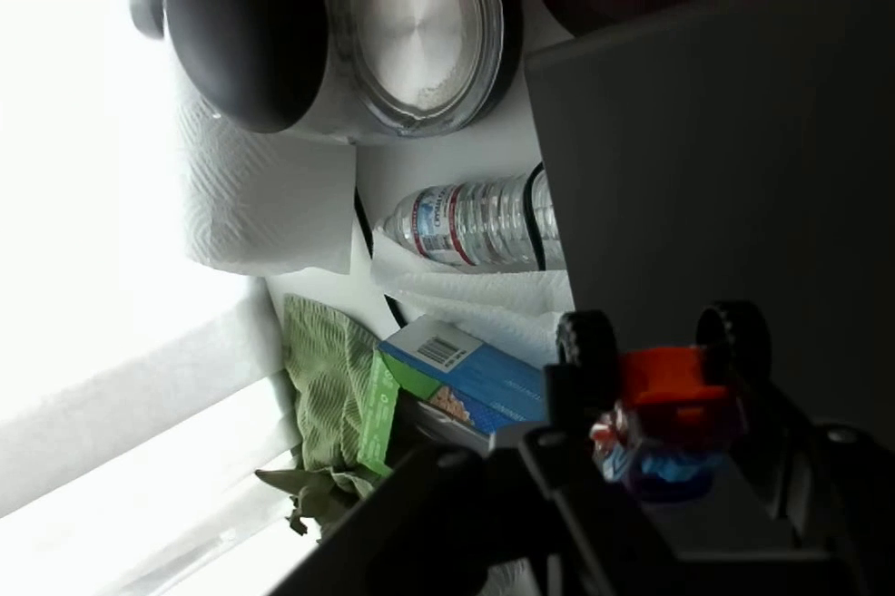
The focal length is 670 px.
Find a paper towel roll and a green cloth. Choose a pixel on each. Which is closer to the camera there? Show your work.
Paper towel roll: at (265, 182), depth ≈ 53.2 cm
Green cloth: at (329, 346), depth ≈ 70.8 cm
Depths: 53.2 < 70.8
Answer: paper towel roll
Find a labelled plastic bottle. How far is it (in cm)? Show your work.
Pixel: (458, 223)
Edges: (462, 184), (474, 265)
Size in the image = sqrt((474 - 462)^2 + (265 - 184)^2) = 82 px
Real size ≈ 6.2 cm
Distance = focal length * real size / size in the image = 670 * 6.2 / 82 = 50.7 cm
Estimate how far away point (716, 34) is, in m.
0.23
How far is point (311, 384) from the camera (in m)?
0.72
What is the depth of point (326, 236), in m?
0.59
